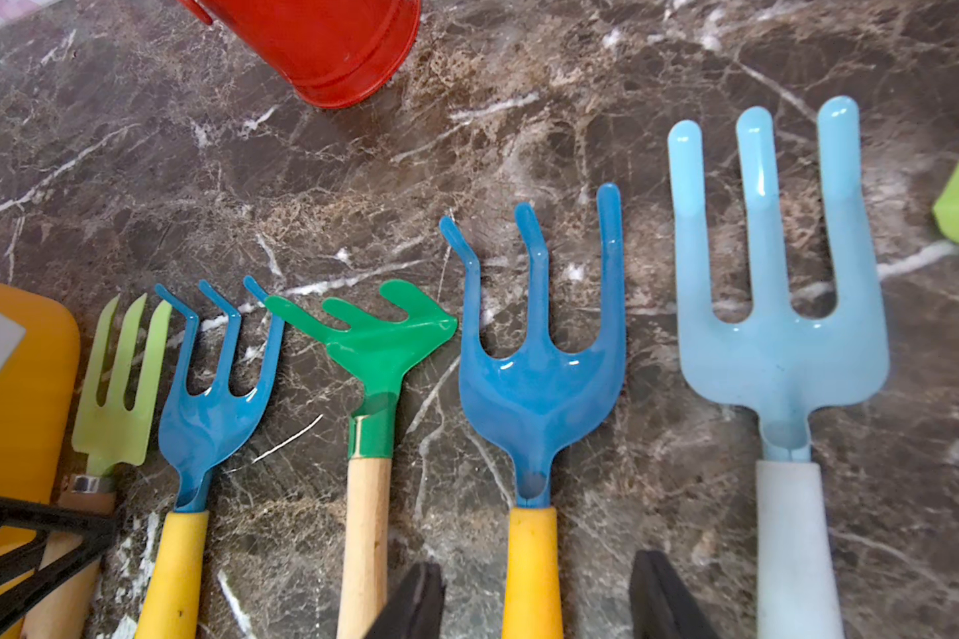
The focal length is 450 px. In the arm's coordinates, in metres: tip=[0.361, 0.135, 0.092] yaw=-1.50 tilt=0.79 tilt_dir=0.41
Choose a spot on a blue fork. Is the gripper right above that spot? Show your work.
Blue fork: pixel (787, 364)
Where the gripper would land: (606, 538)
Offset right in the picture: about 0.065 m
Offset up in the picture: about 0.057 m
Picture right, in the arm's axes = (cos(yaw), sin(yaw)) = (cos(-1.50), sin(-1.50)) = (0.071, -0.997)
Picture up, in the arm's axes = (-sin(yaw), cos(yaw)) = (0.997, 0.071)
Move = offset right * picture right + offset up * picture up = 0.065 * (0.071, -0.997) + 0.057 * (0.997, 0.071) = (0.061, -0.061) m
Target = tip + move = (0.361, 0.135) + (0.061, -0.061) = (0.422, 0.074) m
Distance to move = sqrt(0.061^2 + (-0.061)^2) = 0.086 m
Lined up (within 0.02 m)? 0.086 >= 0.02, so no
